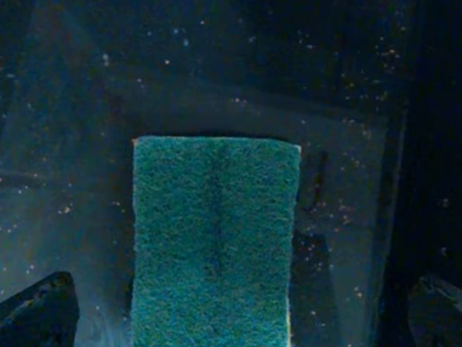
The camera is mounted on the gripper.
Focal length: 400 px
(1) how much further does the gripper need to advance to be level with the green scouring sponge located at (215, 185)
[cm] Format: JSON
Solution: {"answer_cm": 4.9}
